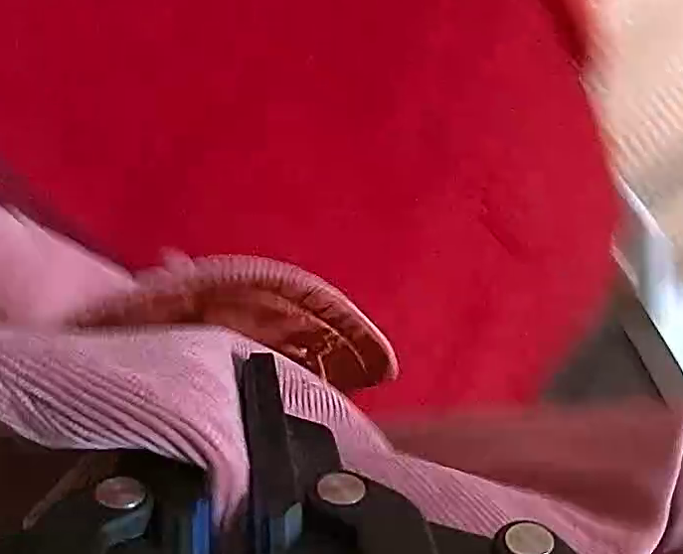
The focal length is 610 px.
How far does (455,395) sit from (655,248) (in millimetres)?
493

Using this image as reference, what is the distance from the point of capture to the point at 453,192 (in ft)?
2.112

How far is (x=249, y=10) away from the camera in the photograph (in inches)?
17.47

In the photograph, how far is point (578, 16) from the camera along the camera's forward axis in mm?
685

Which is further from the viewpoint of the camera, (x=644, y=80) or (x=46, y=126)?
(x=644, y=80)

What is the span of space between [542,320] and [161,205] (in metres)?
0.602

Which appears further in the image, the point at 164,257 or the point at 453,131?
the point at 453,131

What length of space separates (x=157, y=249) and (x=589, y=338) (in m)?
1.038

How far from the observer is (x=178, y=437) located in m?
0.087

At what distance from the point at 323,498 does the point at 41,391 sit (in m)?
0.048

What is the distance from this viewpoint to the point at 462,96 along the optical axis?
616 millimetres

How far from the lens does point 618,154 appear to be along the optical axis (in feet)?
3.741

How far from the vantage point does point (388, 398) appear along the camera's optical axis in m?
0.643

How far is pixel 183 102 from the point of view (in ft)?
1.402

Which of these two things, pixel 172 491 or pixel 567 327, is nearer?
pixel 172 491

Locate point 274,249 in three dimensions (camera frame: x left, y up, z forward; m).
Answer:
(0.056, 0.023, 0.513)

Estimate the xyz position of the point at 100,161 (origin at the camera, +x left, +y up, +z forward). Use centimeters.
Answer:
(16.7, 8.0, 39.6)

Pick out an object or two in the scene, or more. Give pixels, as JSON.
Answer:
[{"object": "pink corduroy garment", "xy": [111, 386]}]
